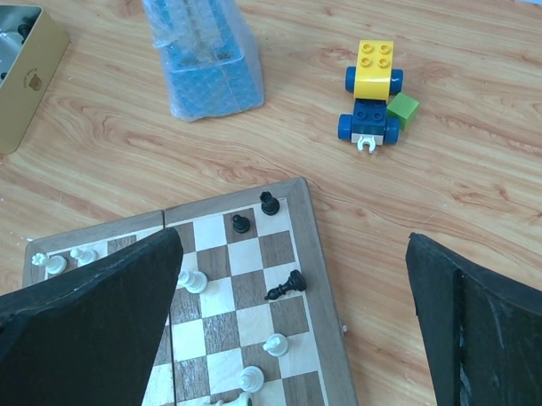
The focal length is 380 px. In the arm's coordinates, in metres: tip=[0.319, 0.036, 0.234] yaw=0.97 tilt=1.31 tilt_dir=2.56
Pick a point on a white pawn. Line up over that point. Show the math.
White pawn: pixel (276, 346)
Where the gripper would land: (319, 309)
Gap right in the image ≈ -0.033 m
Gap up in the image ≈ -0.030 m
Image right, in the arm's axes = (cos(yaw), sin(yaw)) = (cos(0.97), sin(0.97)) = (0.565, 0.825)
Image up, in the arm's axes = (-sin(yaw), cos(yaw)) = (-0.825, 0.565)
Move = gap right * image right + gap up * image up = -0.033 * (0.565, 0.825) + (-0.030) * (-0.825, 0.565) = (0.006, -0.044) m
Goal = tip + move = (0.319, 0.036) + (0.006, -0.044) = (0.325, -0.008) m
Distance to move = sqrt(0.006^2 + (-0.044)^2) = 0.044 m
Already lined up (within 0.02 m)? 0.044 >= 0.02, so no
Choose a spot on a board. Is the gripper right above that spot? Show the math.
Board: pixel (223, 320)
Where the gripper would land: (319, 309)
Gap right in the image ≈ -0.083 m
Gap up in the image ≈ -0.007 m
Image right, in the arm's axes = (cos(yaw), sin(yaw)) = (cos(0.97), sin(0.97)) = (0.565, 0.825)
Image up, in the arm's axes = (-sin(yaw), cos(yaw)) = (-0.825, 0.565)
Move = gap right * image right + gap up * image up = -0.083 * (0.565, 0.825) + (-0.007) * (-0.825, 0.565) = (-0.041, -0.072) m
Goal = tip + move = (0.319, 0.036) + (-0.041, -0.072) = (0.278, -0.036) m
Distance to move = sqrt((-0.041)^2 + (-0.072)^2) = 0.083 m
Lined up (within 0.02 m)? 0.083 >= 0.02, so no
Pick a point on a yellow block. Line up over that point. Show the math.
Yellow block: pixel (376, 49)
Where the gripper would land: (319, 309)
Gap right in the image ≈ 0.059 m
Gap up in the image ≈ 0.223 m
Image right, in the arm's axes = (cos(yaw), sin(yaw)) = (cos(0.97), sin(0.97)) = (0.565, 0.825)
Image up, in the arm's axes = (-sin(yaw), cos(yaw)) = (-0.825, 0.565)
Move = gap right * image right + gap up * image up = 0.059 * (0.565, 0.825) + 0.223 * (-0.825, 0.565) = (-0.151, 0.175) m
Goal = tip + move = (0.319, 0.036) + (-0.151, 0.175) = (0.168, 0.211) m
Distance to move = sqrt((-0.151)^2 + 0.175^2) = 0.231 m
Already lined up (within 0.02 m)? 0.231 >= 0.02, so no
